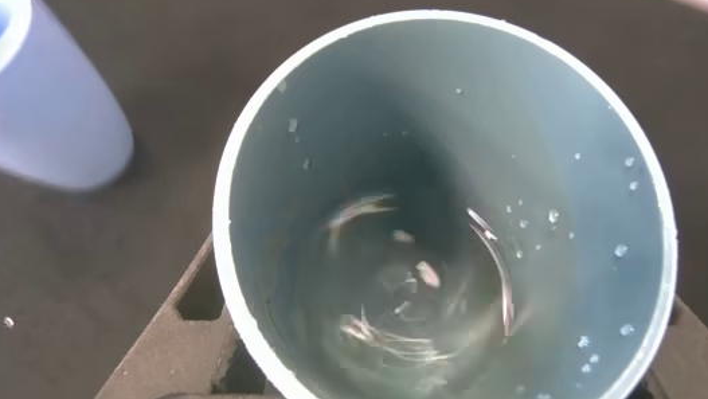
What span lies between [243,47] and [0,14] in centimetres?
12.9

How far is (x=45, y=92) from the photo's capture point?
200mm

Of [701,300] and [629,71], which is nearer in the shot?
[701,300]

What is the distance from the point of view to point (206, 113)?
0.29 meters

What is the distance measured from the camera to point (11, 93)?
18.7 centimetres

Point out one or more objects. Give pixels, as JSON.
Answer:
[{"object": "cup", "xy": [585, 135]}]

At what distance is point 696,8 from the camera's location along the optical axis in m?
0.29

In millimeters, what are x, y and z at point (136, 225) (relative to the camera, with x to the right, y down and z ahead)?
(-125, 15, 259)

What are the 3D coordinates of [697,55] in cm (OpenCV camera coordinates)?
(23.2, -9.7, 27.9)

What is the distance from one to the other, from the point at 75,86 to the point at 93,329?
124mm

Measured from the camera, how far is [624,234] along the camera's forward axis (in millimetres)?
109

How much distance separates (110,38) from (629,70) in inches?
14.06

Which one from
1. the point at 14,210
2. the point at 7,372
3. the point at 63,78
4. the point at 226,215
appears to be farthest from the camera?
the point at 14,210

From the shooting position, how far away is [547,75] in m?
0.11

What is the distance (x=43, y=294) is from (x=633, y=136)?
0.28m

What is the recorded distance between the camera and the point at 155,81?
0.983 feet

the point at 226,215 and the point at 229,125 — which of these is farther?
the point at 229,125

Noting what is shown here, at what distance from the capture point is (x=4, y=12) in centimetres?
21.5
